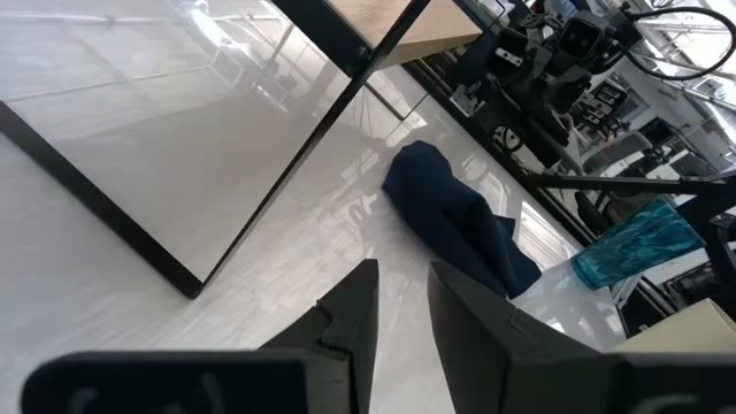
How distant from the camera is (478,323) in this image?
72 millimetres

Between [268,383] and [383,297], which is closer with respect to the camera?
[268,383]

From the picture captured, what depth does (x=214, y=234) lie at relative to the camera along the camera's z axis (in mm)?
195

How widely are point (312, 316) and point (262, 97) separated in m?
0.251

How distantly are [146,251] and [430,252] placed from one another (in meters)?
0.208

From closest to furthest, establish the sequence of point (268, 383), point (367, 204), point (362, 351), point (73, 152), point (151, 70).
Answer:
point (268, 383) < point (362, 351) < point (73, 152) < point (151, 70) < point (367, 204)

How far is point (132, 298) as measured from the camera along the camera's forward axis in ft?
0.506

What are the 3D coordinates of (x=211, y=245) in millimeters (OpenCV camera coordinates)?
(-82, 17, 190)

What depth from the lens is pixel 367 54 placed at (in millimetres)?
93

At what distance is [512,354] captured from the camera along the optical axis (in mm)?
61

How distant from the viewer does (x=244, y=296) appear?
0.187 meters

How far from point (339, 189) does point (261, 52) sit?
14.4cm

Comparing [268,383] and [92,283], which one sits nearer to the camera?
[268,383]

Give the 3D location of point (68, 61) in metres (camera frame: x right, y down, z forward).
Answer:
(-0.162, -0.081, 0.197)

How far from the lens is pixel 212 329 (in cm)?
16.8

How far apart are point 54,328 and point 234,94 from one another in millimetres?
183

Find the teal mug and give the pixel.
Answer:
(638, 242)

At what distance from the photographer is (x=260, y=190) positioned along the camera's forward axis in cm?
23.1
